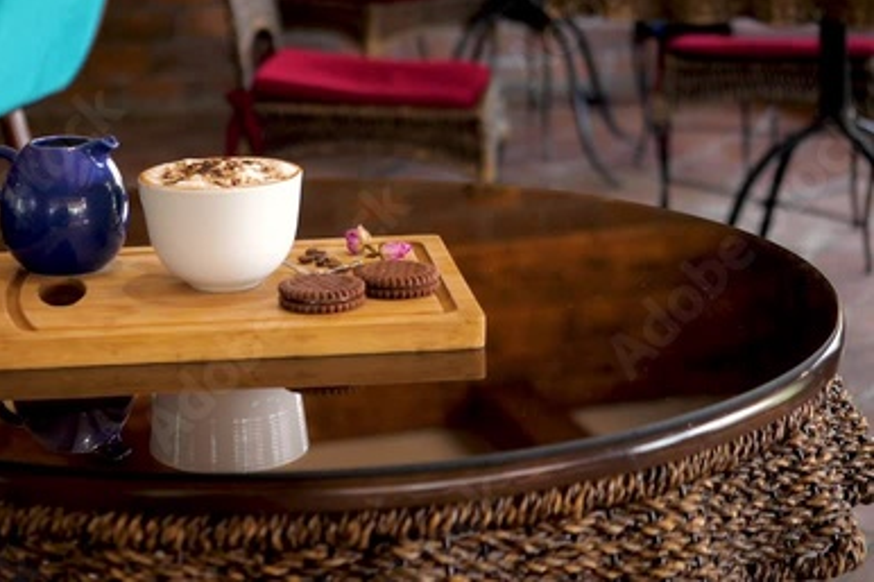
The blue ceramic pitcher at pixel <60, 202> is roughly 0.10 meters across.
A straight line from the chocolate biscuit at pixel <322, 293> to the white ceramic cup at pixel <223, 227> would be 0.08 meters long.
The overall length of the chocolate biscuit at pixel <322, 293> works out to 0.05 meters.
